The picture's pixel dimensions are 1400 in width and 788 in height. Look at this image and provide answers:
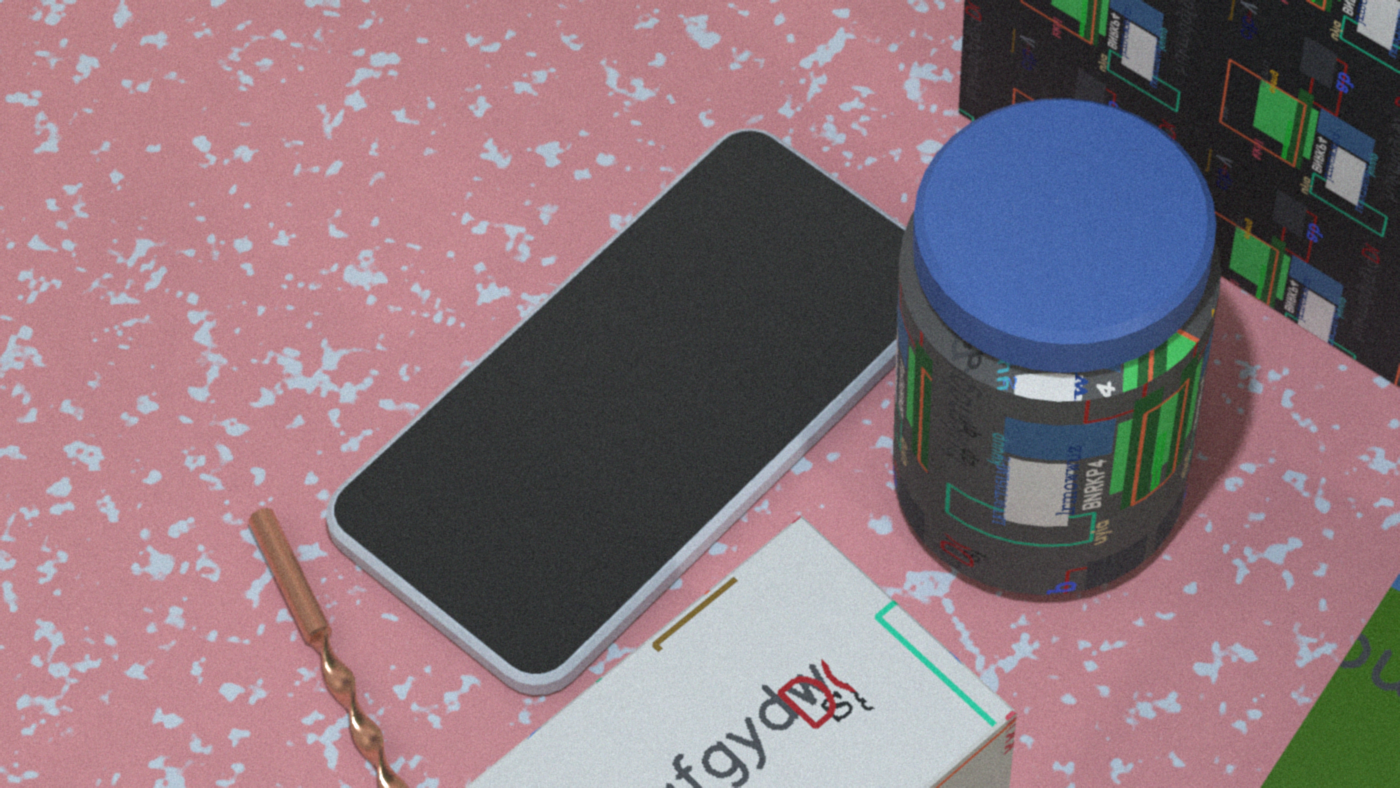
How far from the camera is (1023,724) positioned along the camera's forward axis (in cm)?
83.4

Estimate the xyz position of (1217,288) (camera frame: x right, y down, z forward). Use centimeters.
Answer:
(11.3, -2.3, 78.8)

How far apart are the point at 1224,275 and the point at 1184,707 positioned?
0.120m

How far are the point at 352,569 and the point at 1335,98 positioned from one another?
0.835 feet

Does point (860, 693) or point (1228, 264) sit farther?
point (1228, 264)

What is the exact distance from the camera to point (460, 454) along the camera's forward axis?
86.8 cm

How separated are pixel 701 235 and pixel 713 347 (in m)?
0.033

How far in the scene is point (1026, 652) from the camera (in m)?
0.845

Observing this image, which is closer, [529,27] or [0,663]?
[0,663]

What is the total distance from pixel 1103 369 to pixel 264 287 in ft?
0.777

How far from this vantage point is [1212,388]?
2.894ft

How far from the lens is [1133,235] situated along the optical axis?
2.536 feet

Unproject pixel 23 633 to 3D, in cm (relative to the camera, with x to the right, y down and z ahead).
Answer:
(-16.0, 5.7, 85.5)

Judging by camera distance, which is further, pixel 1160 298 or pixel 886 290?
pixel 886 290

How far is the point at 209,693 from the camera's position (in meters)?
0.845

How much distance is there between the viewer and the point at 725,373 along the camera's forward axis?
2.883ft

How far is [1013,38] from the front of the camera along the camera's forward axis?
887 mm
